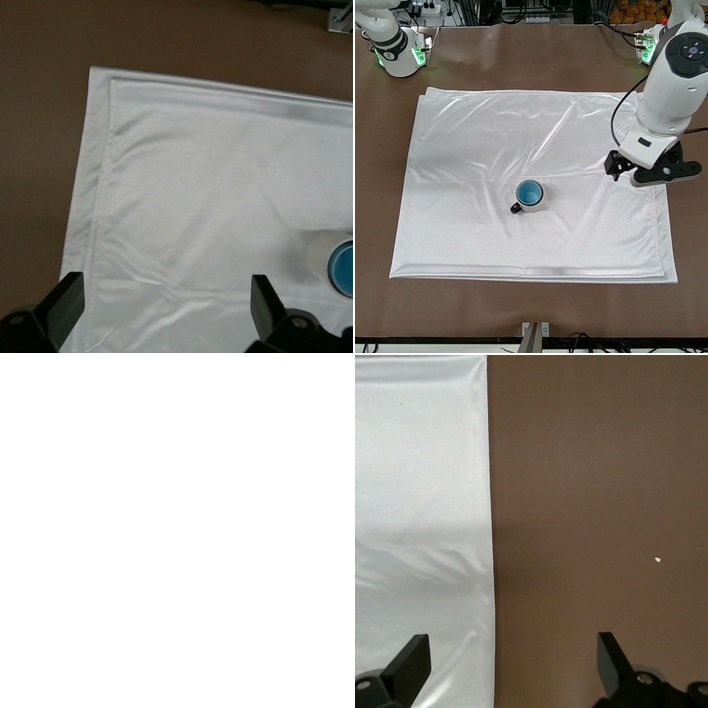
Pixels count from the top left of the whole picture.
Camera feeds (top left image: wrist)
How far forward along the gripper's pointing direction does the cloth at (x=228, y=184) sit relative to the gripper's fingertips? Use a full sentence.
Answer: Measured along the approach axis, the fingertips are short of the cloth at (x=228, y=184) by 33.4 centimetres.
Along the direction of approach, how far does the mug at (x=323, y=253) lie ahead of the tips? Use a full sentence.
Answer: The forward distance from the fingertips along the gripper's axis to the mug at (x=323, y=253) is 26.2 centimetres.
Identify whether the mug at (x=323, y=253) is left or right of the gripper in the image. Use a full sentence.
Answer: Aligning the TCP with the mug at (x=323, y=253) requires a shift to the right.
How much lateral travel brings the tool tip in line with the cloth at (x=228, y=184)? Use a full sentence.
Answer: The side offset from the fingertips to the cloth at (x=228, y=184) works out to 8.3 centimetres right.
